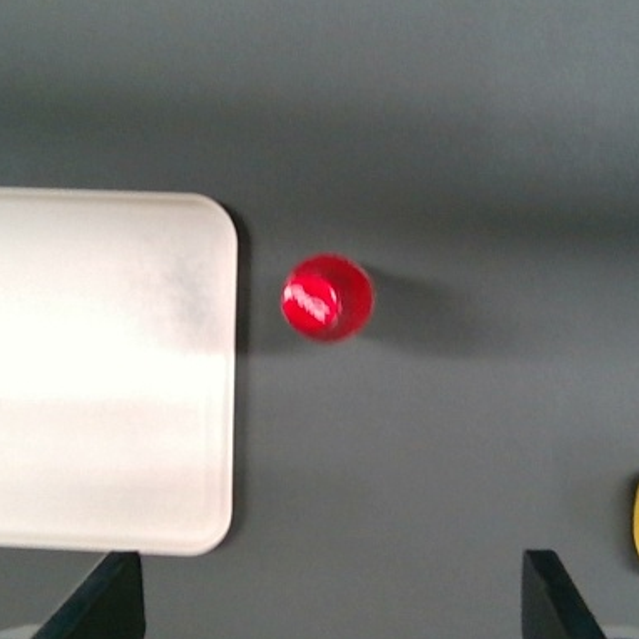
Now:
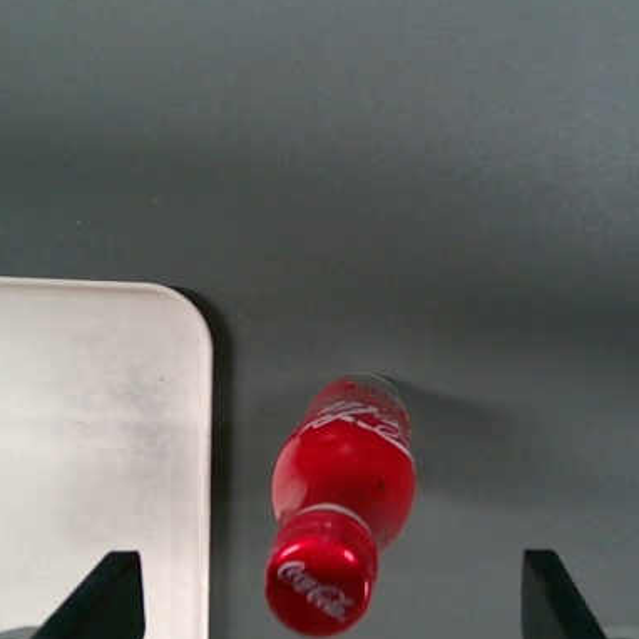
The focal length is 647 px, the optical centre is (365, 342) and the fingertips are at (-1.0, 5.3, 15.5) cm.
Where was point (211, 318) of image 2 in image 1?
[236, 221]
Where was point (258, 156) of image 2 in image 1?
[269, 106]
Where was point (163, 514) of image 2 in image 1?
[201, 362]
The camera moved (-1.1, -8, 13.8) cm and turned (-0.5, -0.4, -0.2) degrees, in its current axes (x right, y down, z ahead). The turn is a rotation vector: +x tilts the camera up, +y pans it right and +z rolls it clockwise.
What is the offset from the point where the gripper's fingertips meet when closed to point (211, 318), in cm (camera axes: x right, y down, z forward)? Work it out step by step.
In image 1: (236, 221)
Lens distortion: small
With the camera's turn undone = (236, 221) rotated by (0.5, 0.4, 0.2) degrees = (241, 215)
Shift in y = 215 - 318 = -103 px
Pixels from centre = 215 - 342 = -127 px
Depth = (focal length * move down - pixels from centre * move ahead) / shift = (647 * (-8) - (-127) * 13.8) / (-103) = (-5176 - (-1752.6)) / (-103) = -3423.4 / (-103) = 33.2 cm
Right of the camera = (x - centre x) * depth / focal length = (211 - 365) * 33.2 / 647 = -7.9 cm
Down from the camera = (y - centre y) * depth / focal length = (318 - 342) * 33.2 / 647 = -1.2 cm
Offset = (right, down, depth) - fingertips = (-7.9, -1.2, 33.2) - (-1.0, 5.3, 15.5) = (-6.9, -6.5, 17.7) cm
Would closing now pinch that exact spot? no
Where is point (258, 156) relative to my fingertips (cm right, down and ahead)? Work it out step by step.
In image 1: (269, 106)
Lens distortion: small
With the camera's turn undone = (269, 106) rotated by (0.5, 0.4, 0.2) degrees = (274, 99)
Shift in y = 99 - 156 = -57 px
Pixels from centre = 99 - 342 = -243 px
Depth = (focal length * move down - pixels from centre * move ahead) / shift = (647 * (-8) - (-243) * 13.8) / (-57) = (-5176 - (-3353.4)) / (-57) = -1822.6 / (-57) = 32.0 cm
Right of the camera = (x - centre x) * depth / focal length = (258 - 365) * 32.0 / 647 = -5.3 cm
Down from the camera = (y - centre y) * depth / focal length = (156 - 342) * 32.0 / 647 = -9.2 cm
Offset = (right, down, depth) - fingertips = (-5.3, -9.2, 32.0) - (-1.0, 5.3, 15.5) = (-4.3, -14.5, 16.5) cm
Would closing now pinch that exact spot? no
